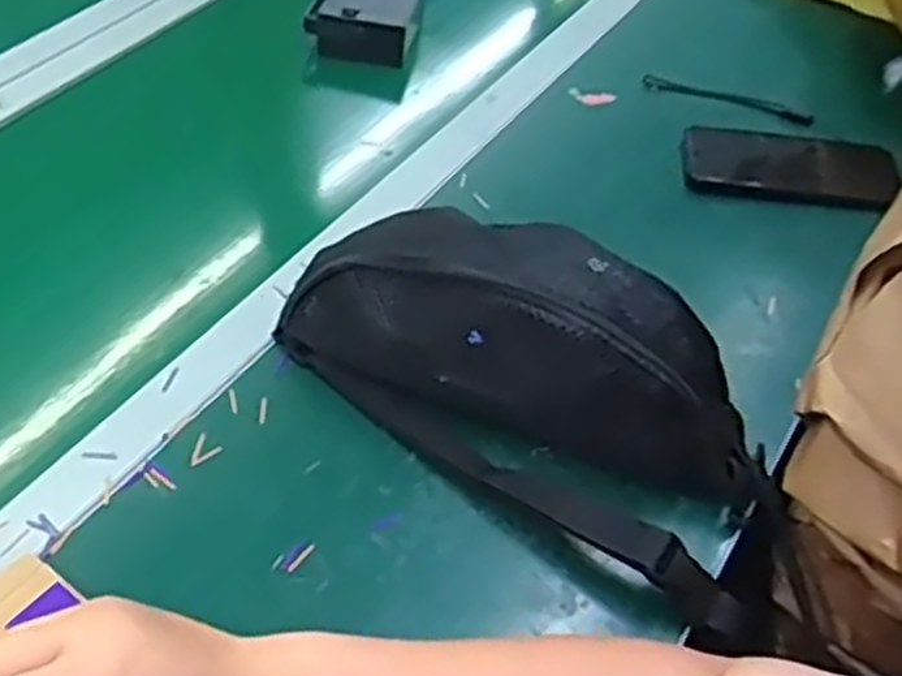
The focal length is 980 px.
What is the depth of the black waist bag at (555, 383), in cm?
55.7
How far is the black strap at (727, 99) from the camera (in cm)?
82.7
